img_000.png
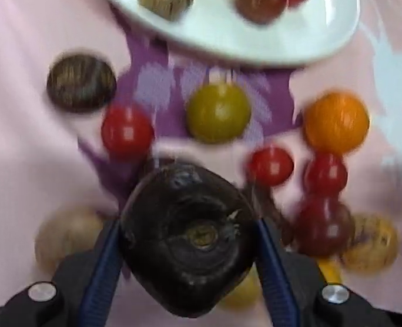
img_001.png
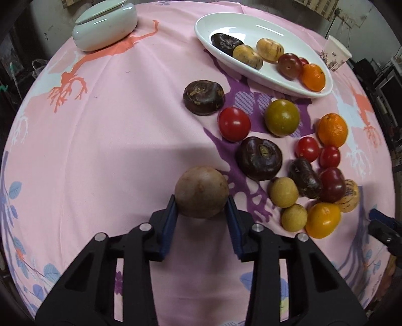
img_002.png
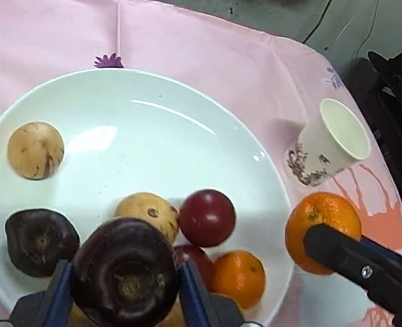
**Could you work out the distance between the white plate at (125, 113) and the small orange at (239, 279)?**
17.2 cm

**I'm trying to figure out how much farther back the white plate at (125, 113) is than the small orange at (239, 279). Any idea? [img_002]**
7.3 cm

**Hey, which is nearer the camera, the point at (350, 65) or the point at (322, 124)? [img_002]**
the point at (322, 124)

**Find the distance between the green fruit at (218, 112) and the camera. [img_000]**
20.6 cm

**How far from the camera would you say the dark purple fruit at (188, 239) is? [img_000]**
10.6 cm

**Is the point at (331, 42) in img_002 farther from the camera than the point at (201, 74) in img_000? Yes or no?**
yes

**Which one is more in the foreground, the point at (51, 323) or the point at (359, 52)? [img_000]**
the point at (51, 323)

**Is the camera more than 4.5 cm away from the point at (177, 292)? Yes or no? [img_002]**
yes

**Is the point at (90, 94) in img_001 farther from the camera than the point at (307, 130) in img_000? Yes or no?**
no

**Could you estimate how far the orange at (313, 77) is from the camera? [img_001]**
15.8 cm

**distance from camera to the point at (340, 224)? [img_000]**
20.1 cm

